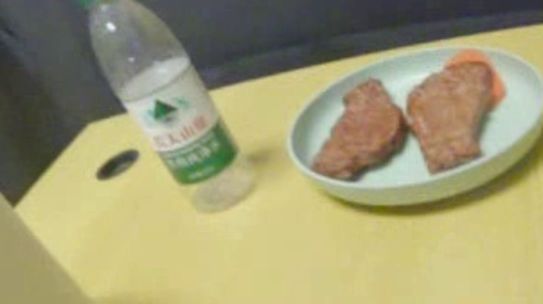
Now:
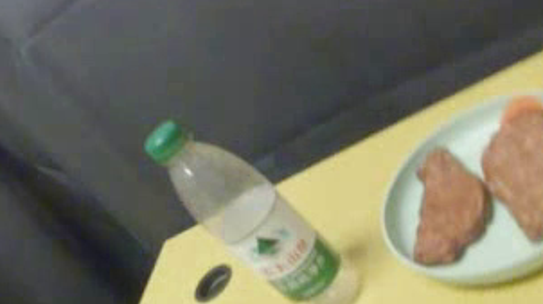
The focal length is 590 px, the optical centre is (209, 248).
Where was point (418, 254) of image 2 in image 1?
[315, 164]
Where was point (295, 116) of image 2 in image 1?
[251, 32]
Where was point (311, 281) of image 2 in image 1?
[201, 163]
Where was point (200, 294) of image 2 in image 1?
[102, 173]
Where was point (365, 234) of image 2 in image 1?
[274, 142]
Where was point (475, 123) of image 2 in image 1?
[417, 64]
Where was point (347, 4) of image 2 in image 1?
out of view
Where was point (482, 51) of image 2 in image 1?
[456, 16]
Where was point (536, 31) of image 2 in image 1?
[516, 11]
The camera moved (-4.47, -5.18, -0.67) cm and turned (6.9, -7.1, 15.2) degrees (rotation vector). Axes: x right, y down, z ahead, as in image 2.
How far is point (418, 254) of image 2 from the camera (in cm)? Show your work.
Match in image 1: (315, 164)
Lens distortion: too large to triangulate
Estimated depth ≈ 44.5 cm
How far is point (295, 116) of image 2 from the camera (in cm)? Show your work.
Match in image 1: (251, 32)
Lens distortion: too large to triangulate
Estimated depth ≈ 79.0 cm
